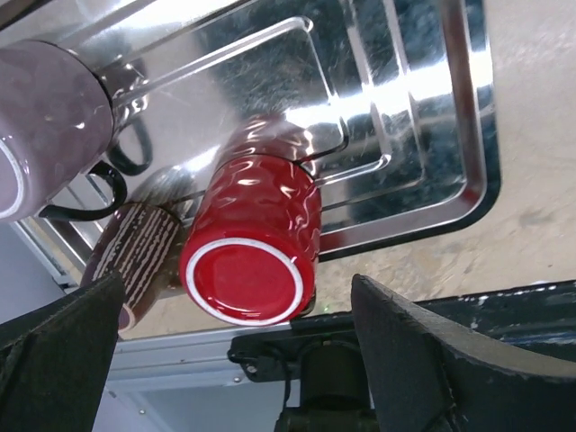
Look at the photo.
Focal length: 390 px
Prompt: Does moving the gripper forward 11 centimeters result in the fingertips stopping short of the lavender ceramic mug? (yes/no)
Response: no

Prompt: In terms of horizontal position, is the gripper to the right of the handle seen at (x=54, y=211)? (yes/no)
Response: yes

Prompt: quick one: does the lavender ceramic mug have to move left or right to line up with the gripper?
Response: right

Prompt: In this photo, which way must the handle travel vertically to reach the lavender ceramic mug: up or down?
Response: up

